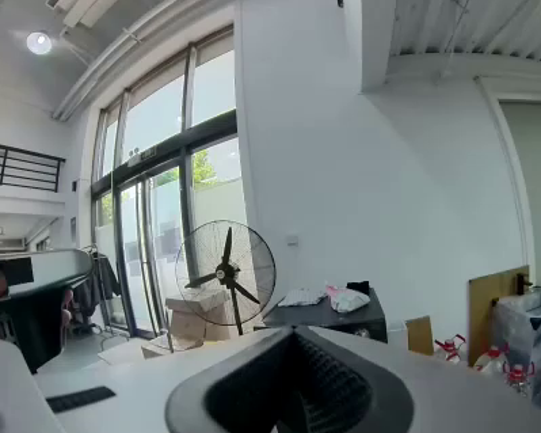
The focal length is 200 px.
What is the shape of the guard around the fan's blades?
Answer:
The guard around the fan's blades is round.
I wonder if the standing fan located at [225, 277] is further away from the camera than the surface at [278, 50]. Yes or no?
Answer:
no
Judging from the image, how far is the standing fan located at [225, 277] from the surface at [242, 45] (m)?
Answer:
2.79
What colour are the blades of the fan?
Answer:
Black.
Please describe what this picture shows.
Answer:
The picture shows a bright, high-ceilinged room with white walls, tall dark-framed windows and doors, a large fan, cardboard boxes and a dark cabinet with items on top, seen beyond a pale surface and a dark device in the foreground.
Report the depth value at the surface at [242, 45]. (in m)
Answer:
2.27
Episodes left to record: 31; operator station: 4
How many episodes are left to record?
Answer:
31 episodes.
